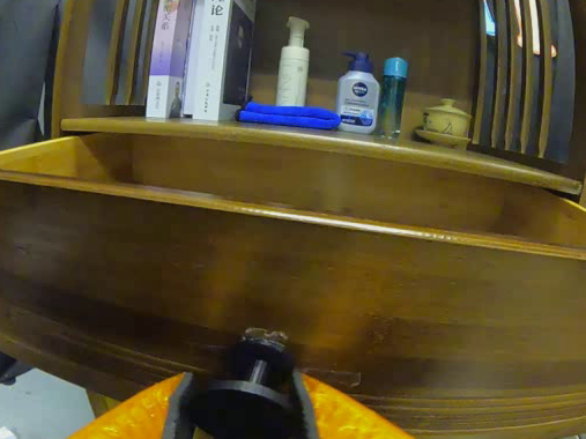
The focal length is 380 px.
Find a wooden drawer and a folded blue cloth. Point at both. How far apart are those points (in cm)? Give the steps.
Wooden drawer: pixel (303, 284), depth ≈ 13.7 cm
Folded blue cloth: pixel (289, 114), depth ≈ 46.9 cm
Gap in the image plane ≈ 19.7 cm
Depth gap = 46.9 - 13.7 = 33.2 cm
Total distance = √(gap in the image plane² + depth gap²) = √(19.7² + 33.2²) = 38.6 cm
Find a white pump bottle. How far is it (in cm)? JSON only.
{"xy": [294, 66], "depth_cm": 49.7}
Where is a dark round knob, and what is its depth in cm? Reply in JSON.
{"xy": [254, 394], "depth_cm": 11.4}
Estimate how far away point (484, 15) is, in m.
0.45
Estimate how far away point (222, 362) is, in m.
0.16
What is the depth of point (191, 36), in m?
0.44
